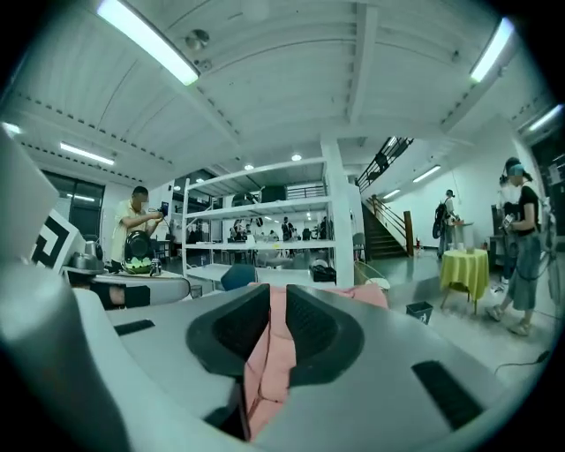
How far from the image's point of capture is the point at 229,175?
146.9cm

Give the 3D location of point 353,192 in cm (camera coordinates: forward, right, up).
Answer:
(283.0, 166.2, 69.6)

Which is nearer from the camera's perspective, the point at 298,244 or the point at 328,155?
the point at 298,244

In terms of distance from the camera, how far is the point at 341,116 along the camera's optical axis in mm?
1589

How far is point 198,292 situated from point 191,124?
2.655 m

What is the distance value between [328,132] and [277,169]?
3.577 ft

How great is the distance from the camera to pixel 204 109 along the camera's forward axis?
1235 mm

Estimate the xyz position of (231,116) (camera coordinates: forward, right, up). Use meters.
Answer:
(1.581, -0.729, 1.535)

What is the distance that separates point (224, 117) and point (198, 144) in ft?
2.822

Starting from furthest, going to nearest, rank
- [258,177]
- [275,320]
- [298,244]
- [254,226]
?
1. [254,226]
2. [258,177]
3. [298,244]
4. [275,320]

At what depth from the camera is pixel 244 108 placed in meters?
1.463

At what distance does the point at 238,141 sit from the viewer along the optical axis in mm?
2040

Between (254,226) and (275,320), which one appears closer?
(275,320)

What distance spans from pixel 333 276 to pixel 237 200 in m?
1.423

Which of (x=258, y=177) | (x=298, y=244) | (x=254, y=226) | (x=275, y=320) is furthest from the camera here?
(x=254, y=226)

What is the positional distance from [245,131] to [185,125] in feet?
3.237

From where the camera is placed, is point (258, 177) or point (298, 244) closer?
point (298, 244)

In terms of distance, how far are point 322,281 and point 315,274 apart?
3.94 inches

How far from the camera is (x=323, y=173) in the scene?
1492 millimetres

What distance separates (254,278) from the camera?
3.820 ft

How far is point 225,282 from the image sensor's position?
1219 millimetres

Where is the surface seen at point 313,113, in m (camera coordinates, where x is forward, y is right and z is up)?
(1.574, 0.461, 1.559)

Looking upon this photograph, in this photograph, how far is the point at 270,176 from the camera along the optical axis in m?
1.504
